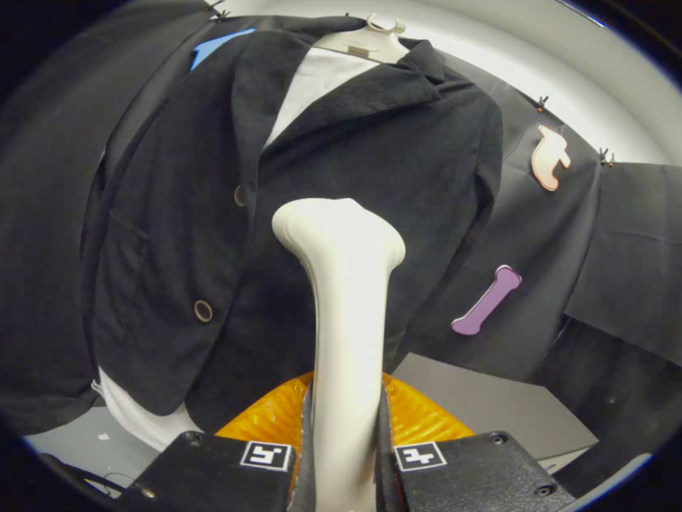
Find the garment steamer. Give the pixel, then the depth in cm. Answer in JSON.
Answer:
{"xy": [343, 314], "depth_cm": 12.2}

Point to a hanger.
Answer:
(370, 41)

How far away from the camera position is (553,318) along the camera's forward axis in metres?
0.732

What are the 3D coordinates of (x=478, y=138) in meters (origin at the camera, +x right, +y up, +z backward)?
(0.151, 0.154, -0.249)

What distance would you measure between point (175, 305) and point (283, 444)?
206mm

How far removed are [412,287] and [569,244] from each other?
899 mm

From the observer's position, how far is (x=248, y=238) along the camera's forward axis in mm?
221

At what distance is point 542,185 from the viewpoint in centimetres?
68.5

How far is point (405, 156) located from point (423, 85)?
0.106 m

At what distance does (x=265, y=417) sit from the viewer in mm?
86

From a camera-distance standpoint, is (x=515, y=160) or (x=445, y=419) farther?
(x=515, y=160)

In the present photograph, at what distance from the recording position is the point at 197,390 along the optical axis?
230 millimetres

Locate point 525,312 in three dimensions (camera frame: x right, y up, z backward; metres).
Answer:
(0.632, -0.212, -0.759)

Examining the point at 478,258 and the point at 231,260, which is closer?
the point at 231,260

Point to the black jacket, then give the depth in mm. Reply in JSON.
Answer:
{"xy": [343, 155], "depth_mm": 231}

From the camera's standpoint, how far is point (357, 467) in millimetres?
81

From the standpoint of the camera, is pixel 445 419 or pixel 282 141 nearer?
pixel 445 419

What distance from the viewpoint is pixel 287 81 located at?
0.230 meters

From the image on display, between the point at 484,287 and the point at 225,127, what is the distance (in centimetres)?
80.2

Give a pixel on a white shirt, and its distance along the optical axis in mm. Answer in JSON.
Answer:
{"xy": [310, 88], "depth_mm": 235}

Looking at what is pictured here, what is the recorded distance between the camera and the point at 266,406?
0.311ft
